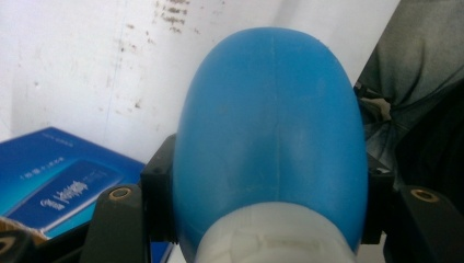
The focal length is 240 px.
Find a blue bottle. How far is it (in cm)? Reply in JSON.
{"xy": [271, 148], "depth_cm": 6.7}
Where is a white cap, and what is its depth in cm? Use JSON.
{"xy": [271, 232], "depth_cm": 5.4}
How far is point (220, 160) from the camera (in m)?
0.068
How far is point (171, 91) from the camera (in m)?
0.321
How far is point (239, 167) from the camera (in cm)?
6.7
